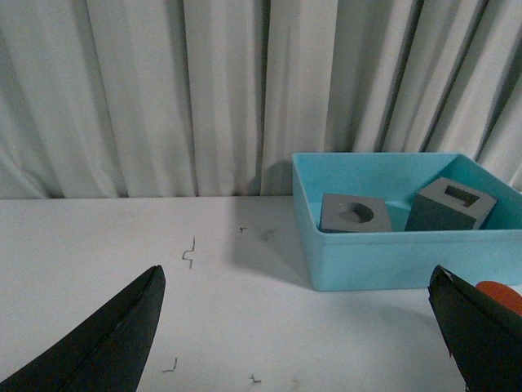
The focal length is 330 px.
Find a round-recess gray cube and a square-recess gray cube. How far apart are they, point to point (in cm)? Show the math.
Round-recess gray cube: pixel (355, 215), depth ≈ 46.5 cm
Square-recess gray cube: pixel (450, 202), depth ≈ 47.4 cm
Difference across the image ≈ 14.4 cm
Depth difference = 47.4 - 46.5 = 0.9 cm
Total distance = √(difference across the image² + depth difference²) = √(14.4² + 0.9²) = 14.4 cm
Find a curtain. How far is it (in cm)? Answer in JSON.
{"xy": [163, 98], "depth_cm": 51.5}
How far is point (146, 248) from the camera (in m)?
0.505
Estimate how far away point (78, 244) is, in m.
0.510
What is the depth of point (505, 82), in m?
0.547
